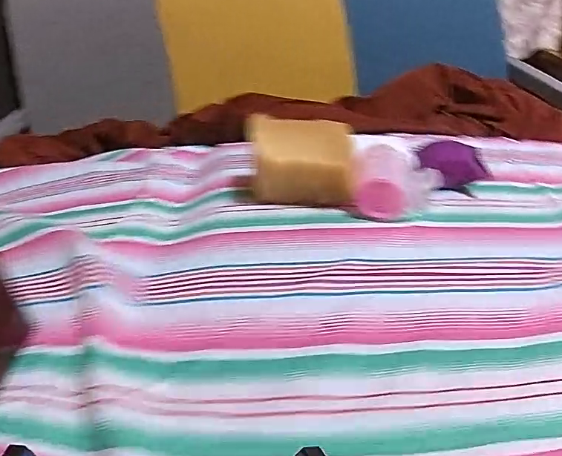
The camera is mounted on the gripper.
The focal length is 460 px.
I want to know how far pixel column 315, row 440 is from the camera.

0.170 meters

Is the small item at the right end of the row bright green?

No, the item at the right end of the row is purple.

Guess how far pixel column 447, row 411 is from the lens.

0.181 meters

which is deeper pixel column 456, row 259 or pixel column 396, row 340

pixel column 456, row 259

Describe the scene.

A striped pink, white and green cloth covers the surface, with a yellowish sponge-like block, a pink and whitish object and a purple item in a row near the back. Behind them is a bunched reddish-brown fabric, and beyond that are grey, yellow and blue panels. The picture is somewhat blurry.

Guess how far the yellow sponge seen at column 302, row 160 is from the lens.

0.312 meters

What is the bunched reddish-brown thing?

It is a piece of crumpled fabric.

